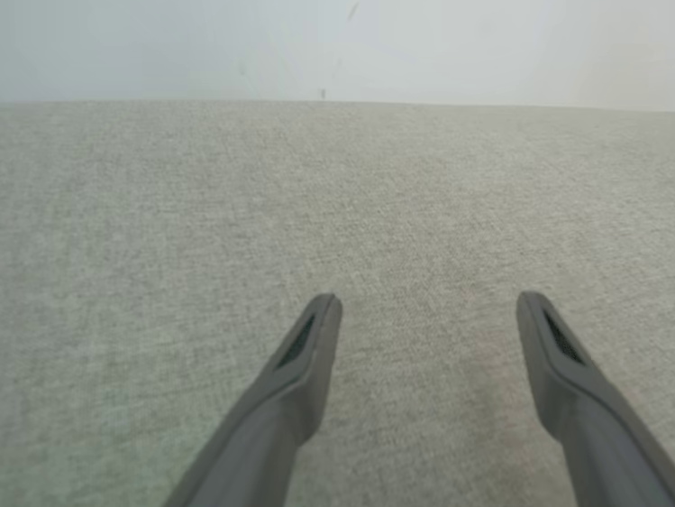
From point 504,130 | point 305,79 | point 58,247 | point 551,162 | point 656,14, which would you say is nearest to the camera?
point 58,247

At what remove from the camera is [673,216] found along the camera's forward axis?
0.19 m

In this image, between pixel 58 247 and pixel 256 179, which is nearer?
pixel 58 247

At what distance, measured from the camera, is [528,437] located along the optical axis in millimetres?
97

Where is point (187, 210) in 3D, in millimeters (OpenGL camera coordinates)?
(-49, 14, -157)

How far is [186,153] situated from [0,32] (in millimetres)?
370

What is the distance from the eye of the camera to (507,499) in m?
0.09

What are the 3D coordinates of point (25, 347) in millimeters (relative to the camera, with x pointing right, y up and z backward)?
(-69, -21, -110)

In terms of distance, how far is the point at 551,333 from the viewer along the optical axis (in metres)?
0.08

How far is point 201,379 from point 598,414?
81 mm

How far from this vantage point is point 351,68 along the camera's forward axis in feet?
1.76

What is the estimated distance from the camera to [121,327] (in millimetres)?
116

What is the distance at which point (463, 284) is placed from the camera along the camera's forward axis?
0.14 metres

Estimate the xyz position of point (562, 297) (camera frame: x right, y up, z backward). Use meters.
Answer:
(0.072, -0.015, -0.135)

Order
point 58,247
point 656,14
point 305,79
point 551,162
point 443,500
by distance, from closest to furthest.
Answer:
point 443,500 < point 58,247 < point 551,162 < point 305,79 < point 656,14

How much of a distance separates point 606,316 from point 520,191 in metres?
0.08

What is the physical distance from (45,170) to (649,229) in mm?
238

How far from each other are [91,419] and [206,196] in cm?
8.6

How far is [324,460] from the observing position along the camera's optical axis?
92 millimetres

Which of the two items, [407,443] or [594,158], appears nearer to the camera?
[407,443]

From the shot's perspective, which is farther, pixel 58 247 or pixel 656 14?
pixel 656 14

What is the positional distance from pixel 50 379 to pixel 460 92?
1.975 ft

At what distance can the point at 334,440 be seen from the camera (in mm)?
95
